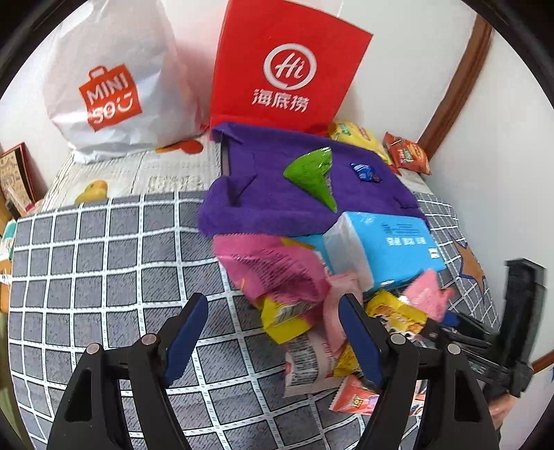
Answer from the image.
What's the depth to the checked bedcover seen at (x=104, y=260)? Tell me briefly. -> It's 16.8cm away.
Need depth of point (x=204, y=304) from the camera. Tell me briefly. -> It's 10.4cm away.
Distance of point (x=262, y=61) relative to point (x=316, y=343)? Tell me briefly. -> The distance is about 36.8cm.
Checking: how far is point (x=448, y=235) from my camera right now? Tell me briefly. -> 37.1cm or so.
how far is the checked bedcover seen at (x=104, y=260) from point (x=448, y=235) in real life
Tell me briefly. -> Straight line: 61.8cm.
